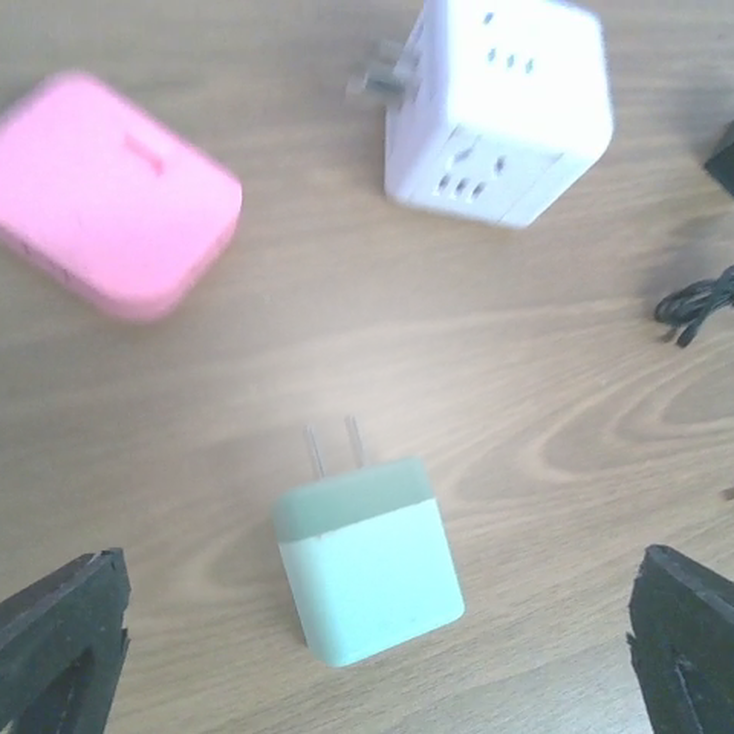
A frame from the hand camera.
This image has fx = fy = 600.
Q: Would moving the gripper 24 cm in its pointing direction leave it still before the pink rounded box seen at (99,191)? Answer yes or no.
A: no
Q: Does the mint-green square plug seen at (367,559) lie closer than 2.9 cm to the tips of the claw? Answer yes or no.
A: no
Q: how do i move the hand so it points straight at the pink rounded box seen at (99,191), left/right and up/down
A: left by 7.7 cm, up by 4.6 cm
